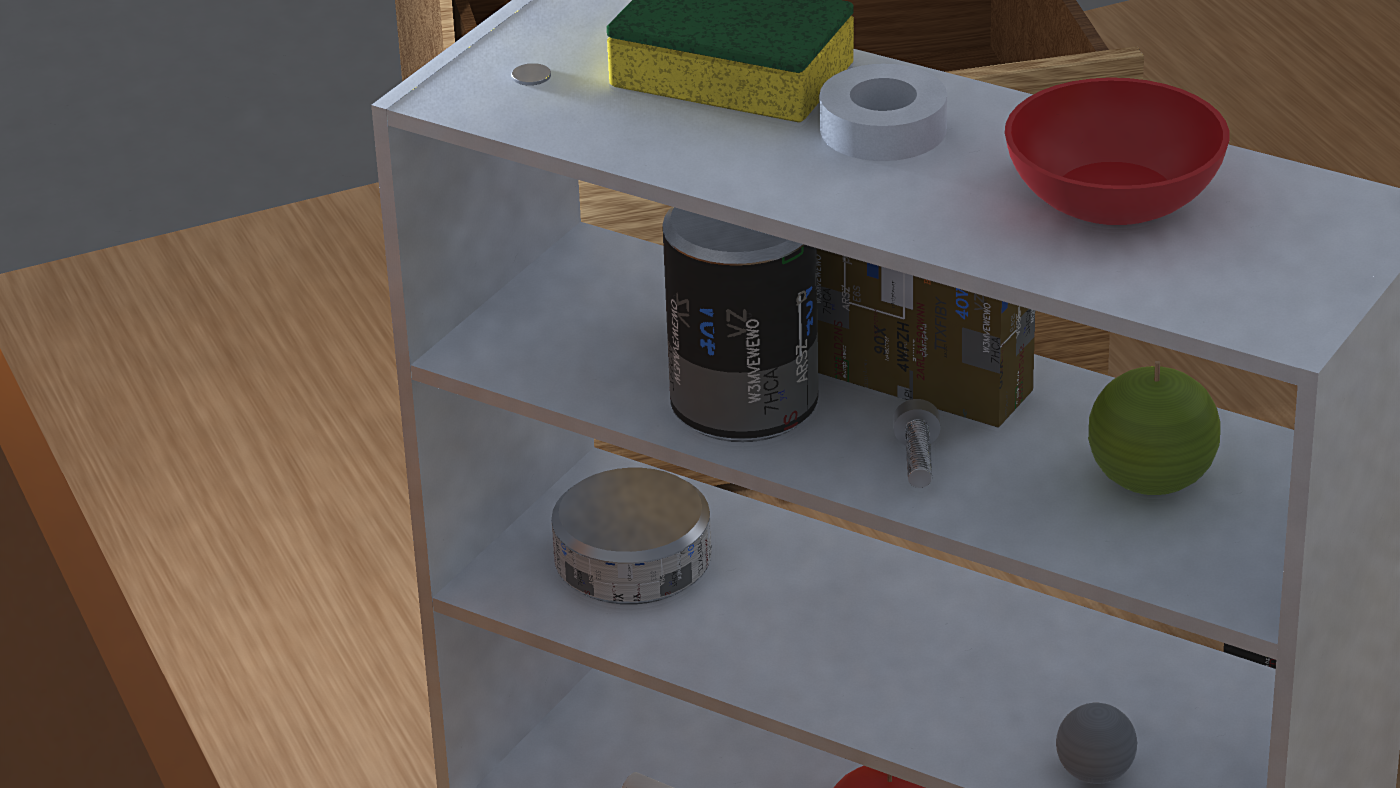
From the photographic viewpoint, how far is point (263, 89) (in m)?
4.414

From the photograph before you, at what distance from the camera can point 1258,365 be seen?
1.500 metres

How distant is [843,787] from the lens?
6.105ft

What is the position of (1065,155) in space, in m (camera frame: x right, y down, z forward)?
(0.170, -0.111, 1.627)

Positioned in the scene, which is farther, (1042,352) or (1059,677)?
(1042,352)

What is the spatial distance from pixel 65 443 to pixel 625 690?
0.466 meters

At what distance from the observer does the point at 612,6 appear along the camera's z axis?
1783mm

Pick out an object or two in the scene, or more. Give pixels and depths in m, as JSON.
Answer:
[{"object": "can", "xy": [631, 535], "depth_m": 1.850}, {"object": "coin", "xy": [531, 74], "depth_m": 1.721}]

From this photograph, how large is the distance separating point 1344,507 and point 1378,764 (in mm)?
228

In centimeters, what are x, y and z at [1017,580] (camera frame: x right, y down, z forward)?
(19.3, 11.4, 212.6)

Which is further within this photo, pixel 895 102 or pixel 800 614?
pixel 800 614

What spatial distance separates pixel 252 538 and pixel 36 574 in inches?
23.78

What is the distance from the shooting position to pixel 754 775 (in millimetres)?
1968

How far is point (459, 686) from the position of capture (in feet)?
6.300

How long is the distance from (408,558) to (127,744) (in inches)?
28.24

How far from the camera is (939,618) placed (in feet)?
6.034

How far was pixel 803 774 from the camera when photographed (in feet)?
6.456

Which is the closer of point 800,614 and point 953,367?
point 953,367
